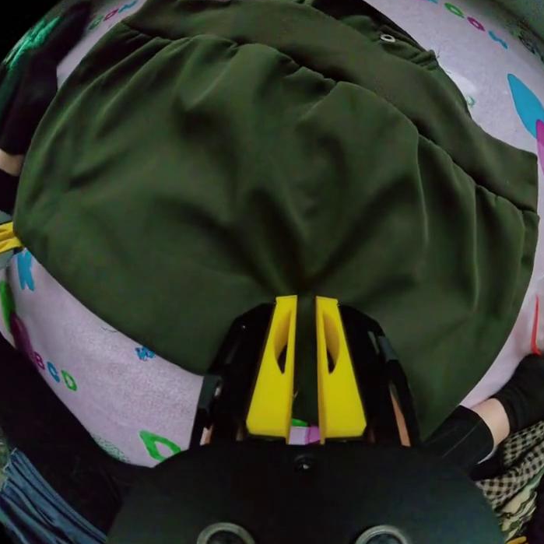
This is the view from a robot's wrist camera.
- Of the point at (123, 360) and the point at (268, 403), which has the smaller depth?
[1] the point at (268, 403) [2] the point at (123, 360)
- 1
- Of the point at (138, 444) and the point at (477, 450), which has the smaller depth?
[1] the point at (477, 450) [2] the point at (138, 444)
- 1
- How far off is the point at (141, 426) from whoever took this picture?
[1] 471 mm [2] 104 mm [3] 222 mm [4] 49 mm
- 3
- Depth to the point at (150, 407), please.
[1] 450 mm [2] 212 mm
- 2
